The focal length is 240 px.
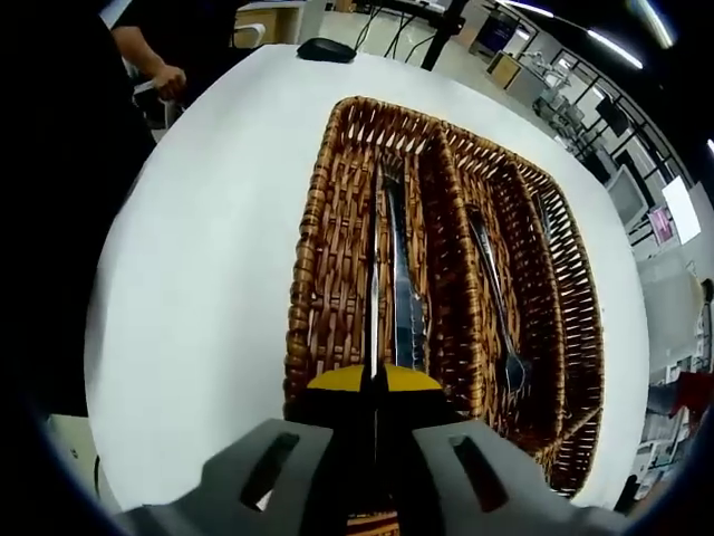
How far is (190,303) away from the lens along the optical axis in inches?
4.62

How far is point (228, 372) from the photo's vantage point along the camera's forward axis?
109 millimetres

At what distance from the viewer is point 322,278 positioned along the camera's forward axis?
14.1cm

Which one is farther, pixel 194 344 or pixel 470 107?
pixel 470 107

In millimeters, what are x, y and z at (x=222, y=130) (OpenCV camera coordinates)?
(-147, -132, 175)

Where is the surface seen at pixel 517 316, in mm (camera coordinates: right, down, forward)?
(121, 45, 163)

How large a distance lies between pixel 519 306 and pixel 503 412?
0.09 metres

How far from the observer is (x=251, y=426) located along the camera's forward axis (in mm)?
100

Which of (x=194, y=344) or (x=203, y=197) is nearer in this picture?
(x=194, y=344)

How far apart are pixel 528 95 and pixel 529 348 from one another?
202.97 inches

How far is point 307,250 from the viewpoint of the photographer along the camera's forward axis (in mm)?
96

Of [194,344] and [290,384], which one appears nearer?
[290,384]

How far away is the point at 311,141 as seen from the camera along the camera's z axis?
19.1 centimetres

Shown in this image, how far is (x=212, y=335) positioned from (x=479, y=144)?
256 mm

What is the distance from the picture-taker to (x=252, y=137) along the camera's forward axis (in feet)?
0.58

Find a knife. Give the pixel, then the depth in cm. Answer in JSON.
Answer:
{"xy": [374, 290], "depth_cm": 14.0}

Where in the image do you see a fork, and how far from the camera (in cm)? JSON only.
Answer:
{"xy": [515, 372], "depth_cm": 13.8}

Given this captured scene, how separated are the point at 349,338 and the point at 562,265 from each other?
230 mm

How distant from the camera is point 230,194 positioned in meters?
0.15
